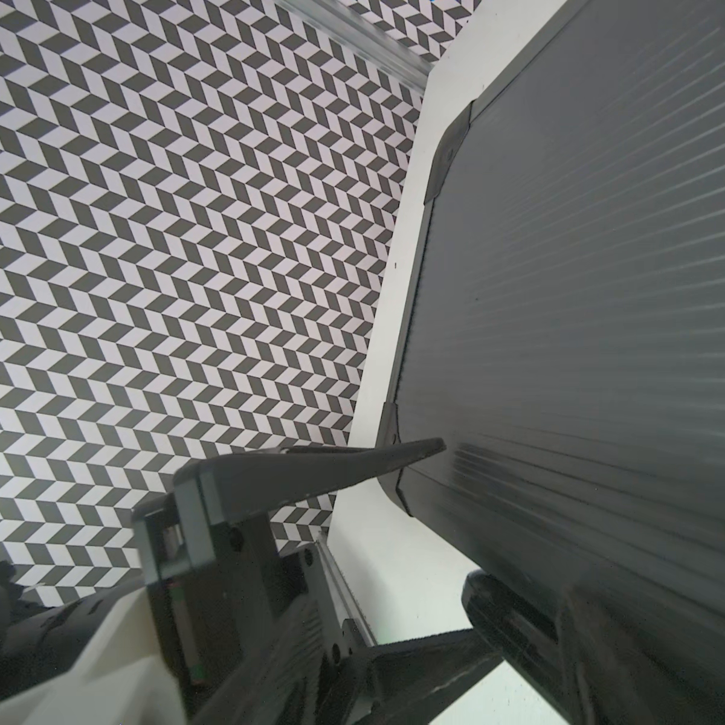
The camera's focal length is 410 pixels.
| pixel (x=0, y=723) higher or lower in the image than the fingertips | lower |
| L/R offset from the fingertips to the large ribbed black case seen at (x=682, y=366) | 0.069 meters right |
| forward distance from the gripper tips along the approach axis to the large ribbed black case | 0.027 meters |
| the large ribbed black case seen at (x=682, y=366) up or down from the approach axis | up |
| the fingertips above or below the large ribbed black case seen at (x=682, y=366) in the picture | below |
